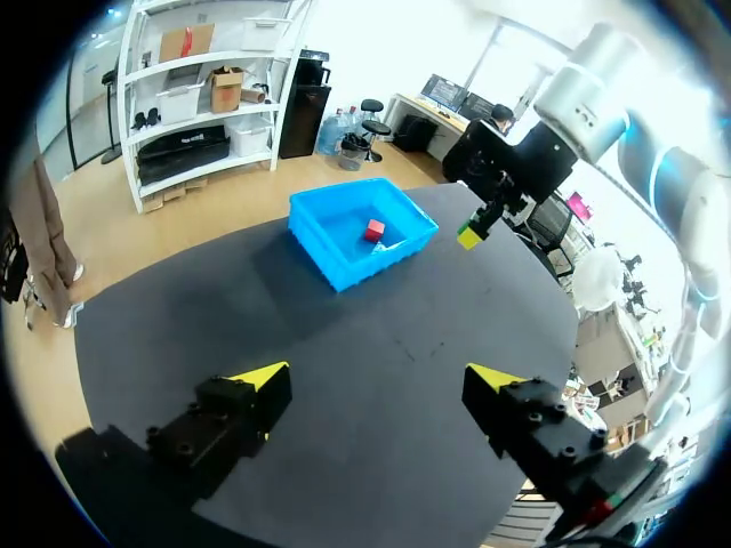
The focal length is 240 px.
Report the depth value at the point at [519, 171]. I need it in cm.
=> About 19.6 centimetres from the camera.
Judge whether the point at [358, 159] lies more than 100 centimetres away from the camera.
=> yes
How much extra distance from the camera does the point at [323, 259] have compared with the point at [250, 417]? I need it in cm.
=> 28.7 centimetres more distance.
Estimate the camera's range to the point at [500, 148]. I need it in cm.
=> Depth: 19.5 centimetres.
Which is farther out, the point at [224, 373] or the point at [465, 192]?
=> the point at [465, 192]
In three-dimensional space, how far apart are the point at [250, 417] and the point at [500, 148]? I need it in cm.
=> It comes to 28.1 centimetres.
